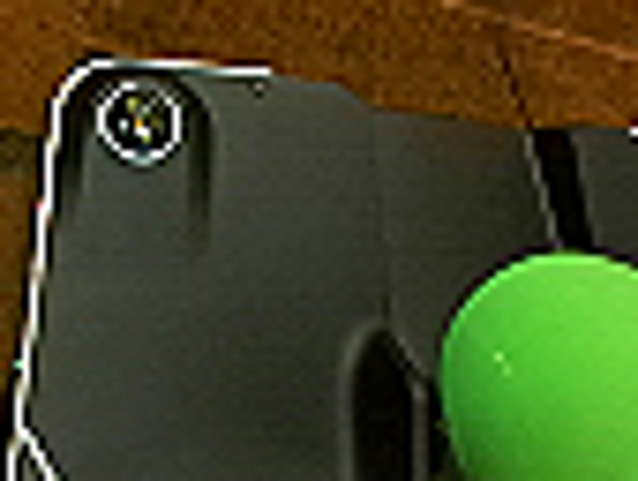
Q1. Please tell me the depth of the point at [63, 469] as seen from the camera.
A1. 38.9 centimetres

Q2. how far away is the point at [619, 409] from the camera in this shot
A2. 11.2 centimetres

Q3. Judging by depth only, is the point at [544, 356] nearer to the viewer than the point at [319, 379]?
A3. yes

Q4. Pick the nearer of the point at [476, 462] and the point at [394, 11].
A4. the point at [476, 462]

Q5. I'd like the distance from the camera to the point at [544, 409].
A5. 12.5 centimetres

